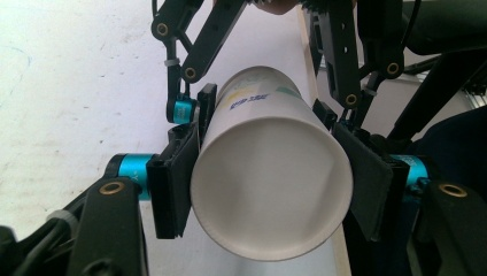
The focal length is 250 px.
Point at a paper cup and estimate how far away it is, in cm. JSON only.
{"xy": [271, 181], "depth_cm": 7.8}
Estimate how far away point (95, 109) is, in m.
0.24
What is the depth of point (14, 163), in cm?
20.5
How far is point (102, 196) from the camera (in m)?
0.06
